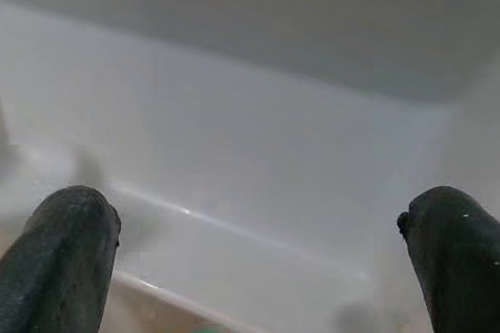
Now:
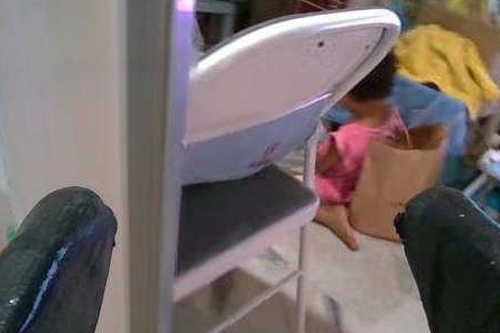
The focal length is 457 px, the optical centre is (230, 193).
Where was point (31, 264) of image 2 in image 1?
on the gripper
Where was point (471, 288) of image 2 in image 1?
on the gripper
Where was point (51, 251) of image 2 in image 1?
on the gripper
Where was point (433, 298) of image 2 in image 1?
on the gripper
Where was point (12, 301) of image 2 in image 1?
on the gripper
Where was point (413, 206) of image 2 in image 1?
on the gripper
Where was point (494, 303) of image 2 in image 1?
on the gripper
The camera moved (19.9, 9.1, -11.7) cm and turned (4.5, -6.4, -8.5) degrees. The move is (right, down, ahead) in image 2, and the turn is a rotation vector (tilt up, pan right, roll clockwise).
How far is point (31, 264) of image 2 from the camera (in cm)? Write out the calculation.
Match in image 1: it moves with the camera, so can't triangulate
Depth by eye ≈ 7.1 cm
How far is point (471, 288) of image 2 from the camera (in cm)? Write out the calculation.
Match in image 1: it moves with the camera, so can't triangulate
Depth by eye ≈ 7.5 cm
